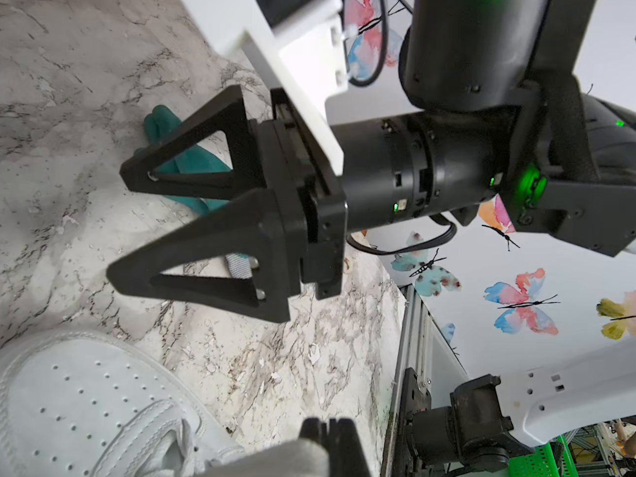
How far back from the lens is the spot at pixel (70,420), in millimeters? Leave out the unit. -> 154
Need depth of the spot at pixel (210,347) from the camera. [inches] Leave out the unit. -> 11.4
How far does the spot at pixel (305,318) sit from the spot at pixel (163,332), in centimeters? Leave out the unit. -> 17.8
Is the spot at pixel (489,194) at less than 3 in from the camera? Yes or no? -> no
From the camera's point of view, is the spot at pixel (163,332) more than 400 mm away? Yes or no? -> no
